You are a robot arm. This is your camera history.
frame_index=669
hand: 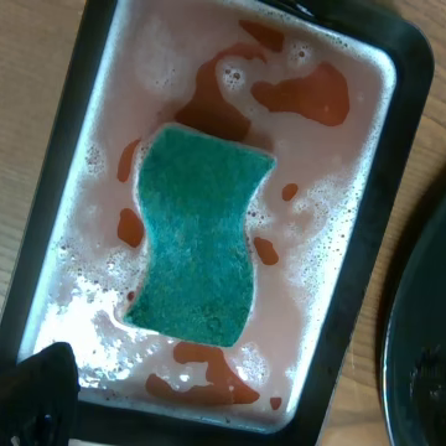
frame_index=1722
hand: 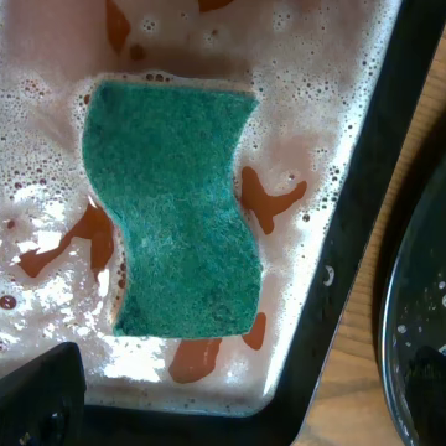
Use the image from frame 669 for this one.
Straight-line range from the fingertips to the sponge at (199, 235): 137 mm.
